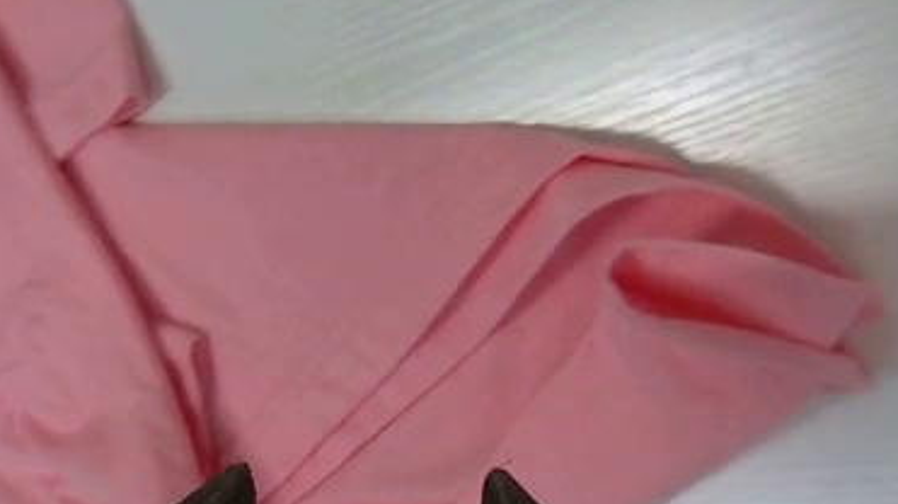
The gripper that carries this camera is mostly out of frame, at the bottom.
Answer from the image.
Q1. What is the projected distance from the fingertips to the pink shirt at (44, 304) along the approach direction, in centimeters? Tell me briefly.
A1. Roughly 16.4 centimeters.

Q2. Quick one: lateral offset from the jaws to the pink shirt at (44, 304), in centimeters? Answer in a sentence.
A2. That's 12.9 centimeters left.

